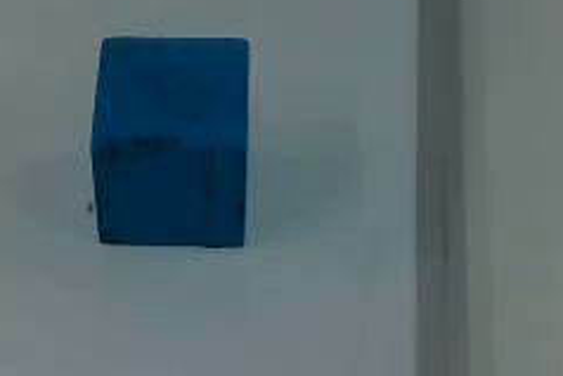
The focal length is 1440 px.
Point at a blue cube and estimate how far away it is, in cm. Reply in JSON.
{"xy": [173, 143], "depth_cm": 43.8}
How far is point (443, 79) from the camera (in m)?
0.529
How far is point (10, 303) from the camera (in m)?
0.461
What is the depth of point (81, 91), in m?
0.526
